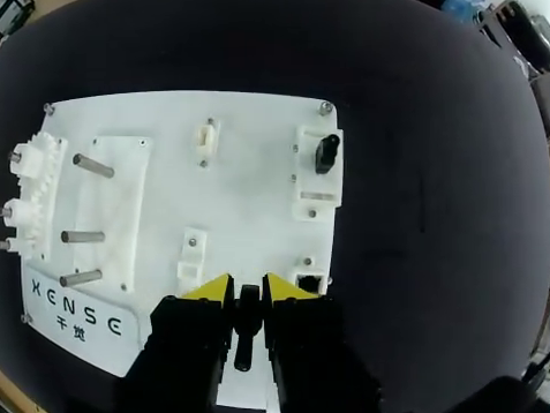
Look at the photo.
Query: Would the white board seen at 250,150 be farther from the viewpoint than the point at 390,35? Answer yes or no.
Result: No.
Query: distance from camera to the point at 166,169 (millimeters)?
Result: The point at 166,169 sits about 163 mm away.
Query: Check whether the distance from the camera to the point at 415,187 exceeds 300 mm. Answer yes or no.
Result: No.
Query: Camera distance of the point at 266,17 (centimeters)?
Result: 19.1 cm or so.
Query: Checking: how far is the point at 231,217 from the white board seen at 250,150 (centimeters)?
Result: That's roughly 4.9 cm.
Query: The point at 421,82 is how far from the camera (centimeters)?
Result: The camera is 19.3 cm from the point at 421,82.
